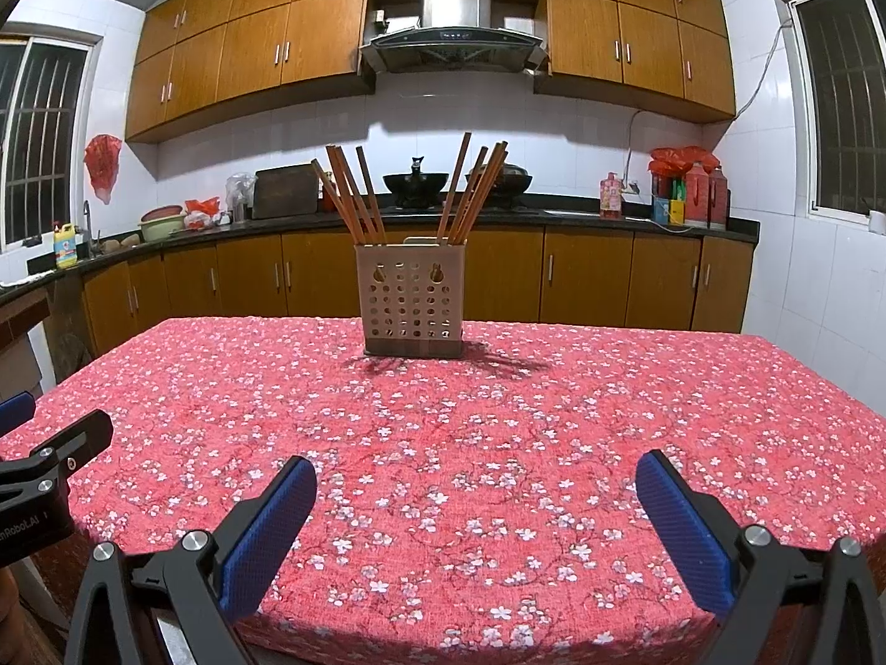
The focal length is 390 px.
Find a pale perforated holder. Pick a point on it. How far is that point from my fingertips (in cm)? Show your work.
Where the fingertips would meet: at (480, 452), depth ≈ 12.9 cm
Pale perforated holder: at (413, 282), depth ≈ 45.7 cm
Ahead = object depth − fingertip depth = 45.7 − 12.9 = 32.8 cm
Right of the fingertips ≈ -7.8 cm
Down from the fingertips ≈ -11.3 cm
Total distance = √(ahead² + right² + down²) = √(32.8² + (-7.8)² + (-11.3)²) = 35.6 cm
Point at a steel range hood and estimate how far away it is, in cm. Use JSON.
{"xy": [454, 37], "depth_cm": 134.0}
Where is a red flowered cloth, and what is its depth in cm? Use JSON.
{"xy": [479, 541], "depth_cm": 22.3}
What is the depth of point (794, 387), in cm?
41.6
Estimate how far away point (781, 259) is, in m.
1.418
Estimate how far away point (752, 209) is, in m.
1.587
